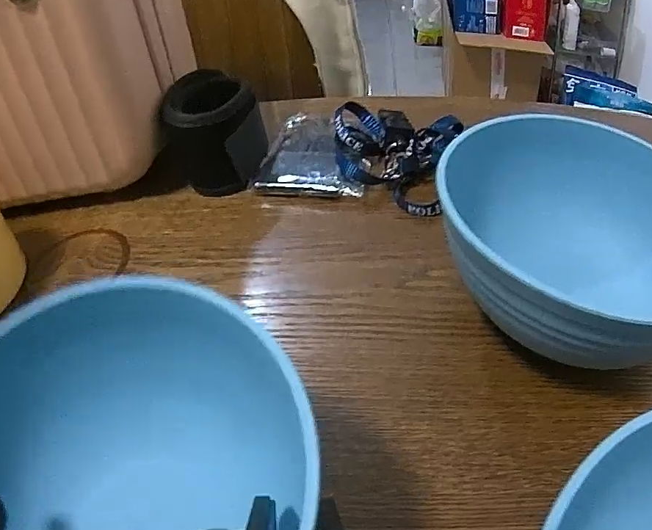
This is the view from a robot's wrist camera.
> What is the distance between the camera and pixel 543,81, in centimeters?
About 177cm.
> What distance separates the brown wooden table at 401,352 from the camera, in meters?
About 0.26m.
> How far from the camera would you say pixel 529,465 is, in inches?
About 8in.
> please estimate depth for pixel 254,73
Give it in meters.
About 0.58m.
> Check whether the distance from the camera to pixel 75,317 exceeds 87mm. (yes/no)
Yes.
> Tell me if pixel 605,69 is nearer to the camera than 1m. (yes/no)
No.
